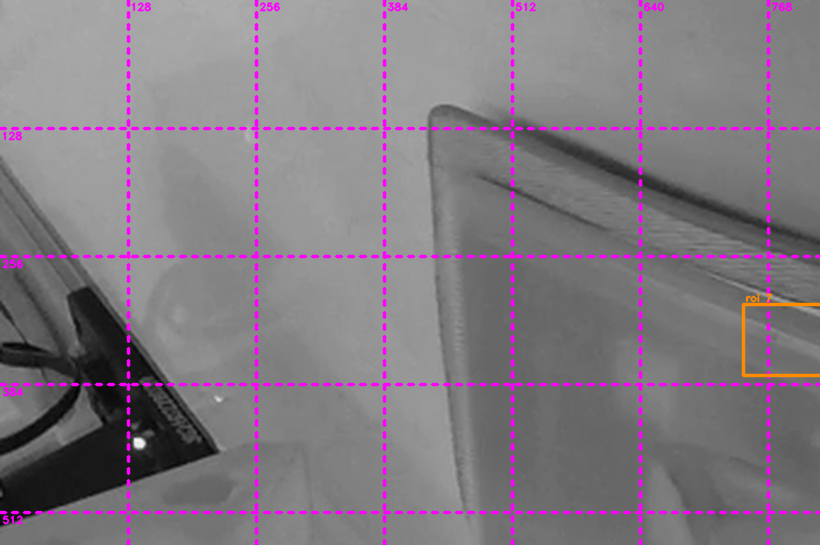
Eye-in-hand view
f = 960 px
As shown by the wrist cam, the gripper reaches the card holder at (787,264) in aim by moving up.
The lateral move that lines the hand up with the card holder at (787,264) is 3.1 centimetres to the right.
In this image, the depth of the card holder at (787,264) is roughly 9.7 centimetres.
